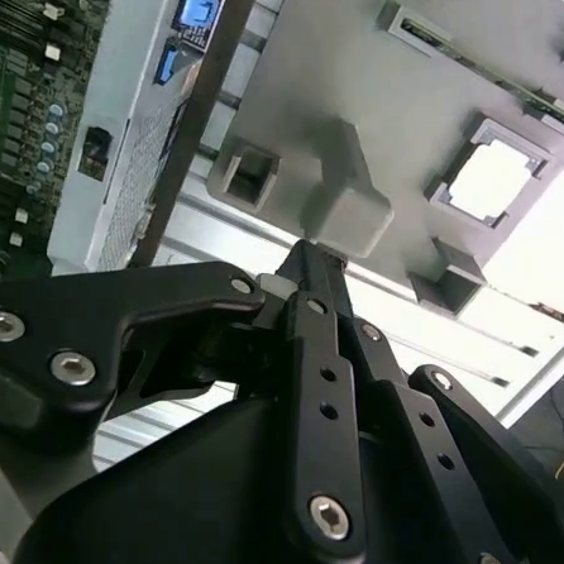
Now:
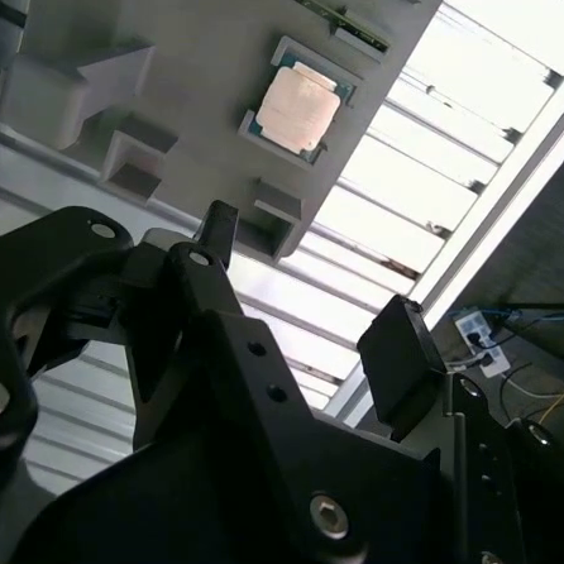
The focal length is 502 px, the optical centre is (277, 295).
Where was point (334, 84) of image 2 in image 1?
[527, 159]
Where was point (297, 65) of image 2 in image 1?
[495, 142]
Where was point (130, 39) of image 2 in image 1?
[334, 119]
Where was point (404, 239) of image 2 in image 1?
[555, 285]
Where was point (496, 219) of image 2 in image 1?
out of view
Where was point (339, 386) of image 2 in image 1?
hidden
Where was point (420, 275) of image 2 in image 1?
out of view
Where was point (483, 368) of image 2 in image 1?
hidden
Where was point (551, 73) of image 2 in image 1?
out of view
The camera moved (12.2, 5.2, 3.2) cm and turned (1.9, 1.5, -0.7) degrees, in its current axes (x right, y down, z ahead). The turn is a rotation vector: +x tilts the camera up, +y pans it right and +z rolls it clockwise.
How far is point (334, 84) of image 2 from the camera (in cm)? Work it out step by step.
Match in image 1: (527, 159)
Lens distortion: small
With the camera's turn undone = (527, 159) rotated by (-1.9, -1.5, 0.7) degrees = (510, 181)
Disparity in x = 510 - 334 = 176 px
Pixels from centre = 510 - 277 = 233 px
Depth = (focal length * move right - pixels from centre * move ahead) / disparity = (502 * 12.2 - 233 * 3.2) / 176 = (6124.4 - 745.6) / 176 = 5378.8 / 176 = 30.6 cm
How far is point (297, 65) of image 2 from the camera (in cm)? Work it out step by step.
Match in image 1: (495, 142)
Lens distortion: small
With the camera's turn undone = (495, 142) rotated by (-1.9, -1.5, 0.7) degrees = (479, 164)
Disparity in x = 479 - 297 = 182 px
Pixels from centre = 479 - 277 = 202 px
Depth = (focal length * move right - pixels from centre * move ahead) / disparity = (502 * 12.2 - 202 * 3.2) / 182 = (6124.4 - 646.4) / 182 = 5478 / 182 = 30.1 cm
